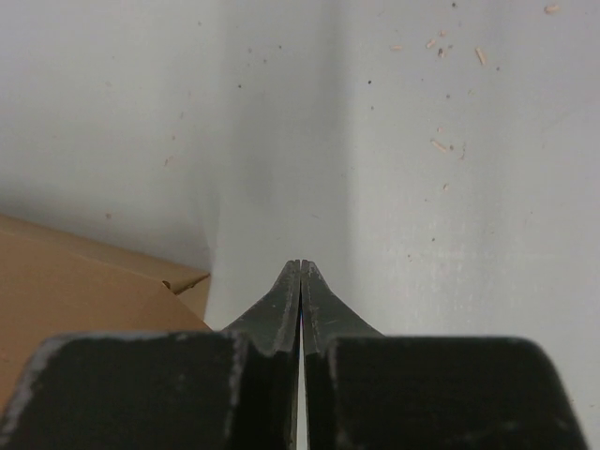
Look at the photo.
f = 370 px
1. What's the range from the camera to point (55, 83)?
~0.248 m
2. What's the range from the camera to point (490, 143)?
~0.198 m
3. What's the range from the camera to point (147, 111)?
~0.237 m
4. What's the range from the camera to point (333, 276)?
~0.222 m
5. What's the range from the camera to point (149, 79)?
~0.235 m
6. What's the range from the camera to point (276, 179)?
~0.224 m
